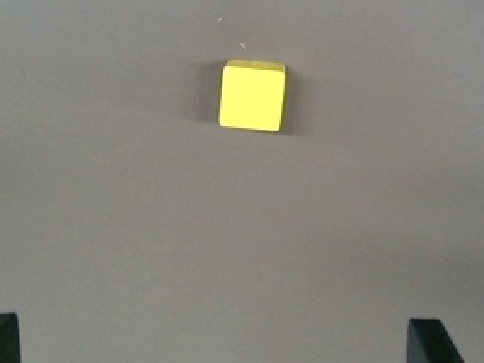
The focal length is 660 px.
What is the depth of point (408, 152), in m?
0.58
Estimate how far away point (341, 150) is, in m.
0.58
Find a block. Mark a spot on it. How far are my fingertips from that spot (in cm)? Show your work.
Where the fingertips would meet: at (219, 334), depth ≈ 16.4 cm
Block: at (253, 96), depth ≈ 52.9 cm
Forward = object depth − fingertip depth = 52.9 − 16.4 = 36.5 cm
Right of the fingertips ≈ 0.3 cm
Down from the fingertips ≈ -5.8 cm
Total distance = √(forward² + right² + down²) = √(36.5² + 0.3² + (-5.8)²) = 37.0 cm
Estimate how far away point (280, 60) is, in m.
0.57
